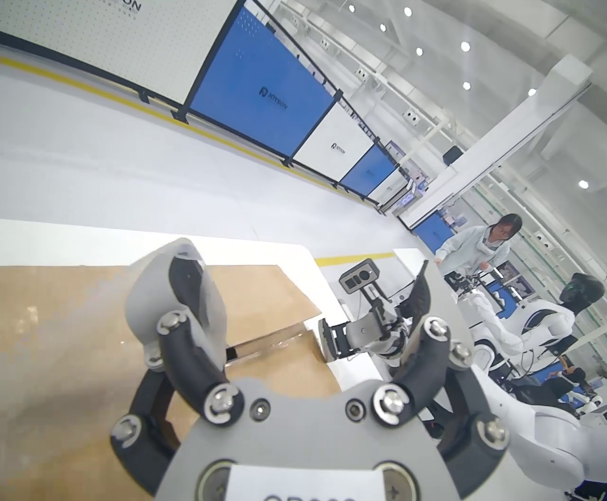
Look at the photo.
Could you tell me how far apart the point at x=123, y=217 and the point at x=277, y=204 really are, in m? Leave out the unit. 1.3
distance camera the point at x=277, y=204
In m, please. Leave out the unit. 2.2
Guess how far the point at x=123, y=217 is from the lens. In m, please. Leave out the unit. 1.1
